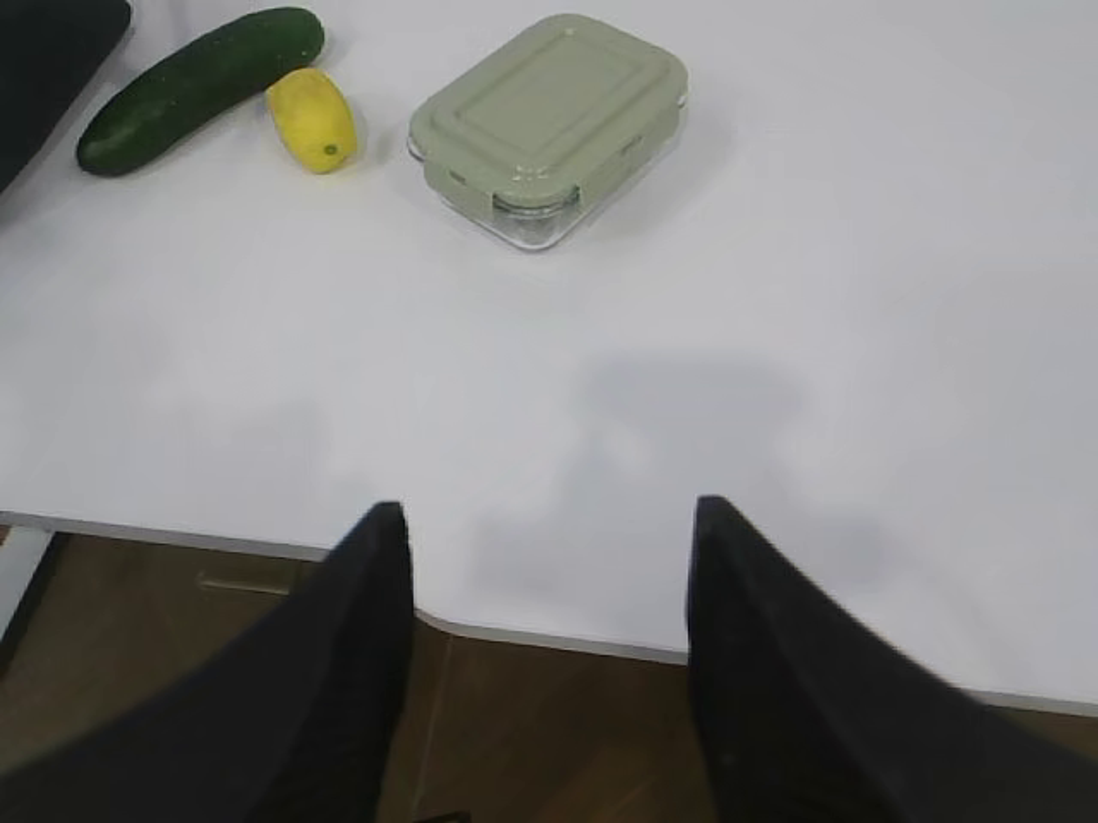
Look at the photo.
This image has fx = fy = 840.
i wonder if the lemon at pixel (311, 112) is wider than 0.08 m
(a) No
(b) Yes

a

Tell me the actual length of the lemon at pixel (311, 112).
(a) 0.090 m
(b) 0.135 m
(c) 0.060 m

c

